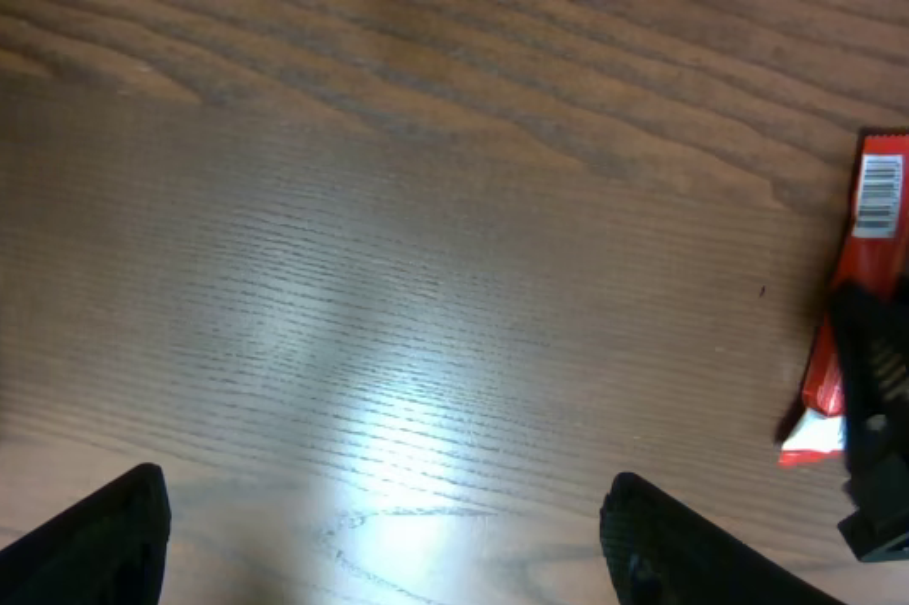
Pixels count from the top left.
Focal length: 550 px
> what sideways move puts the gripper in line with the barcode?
200 mm right.
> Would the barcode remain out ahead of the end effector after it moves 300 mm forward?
No.
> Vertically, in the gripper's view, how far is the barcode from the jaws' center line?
25 mm up.
